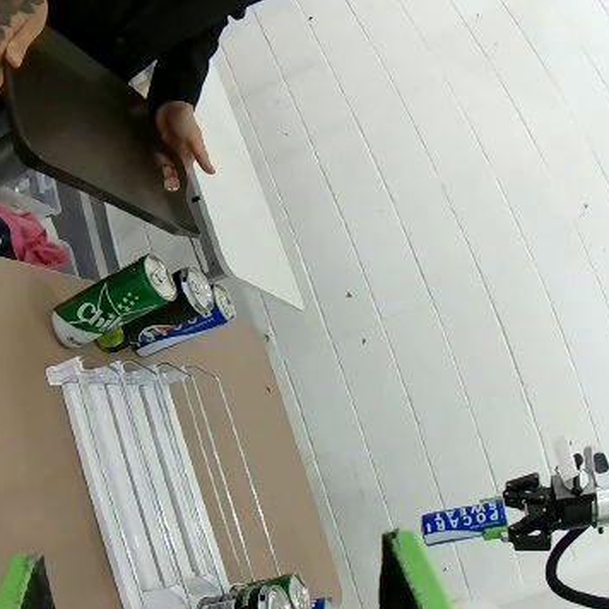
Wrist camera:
**Question:** How wide does the hand have to open to take the can at <142, 286> (metres)? Answer in JSON.
**Answer:** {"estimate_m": 0.049}

**Question:** How far apart, point to point, are the can at <142, 286> and the rack at <142, 423> (metres)? Answer in JSON.
**Answer:** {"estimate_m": 0.195}

**Question:** Tell me the distance between the camera and the can at <142, 286>. (in metres) Answer in JSON.
**Answer:** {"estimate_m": 0.581}

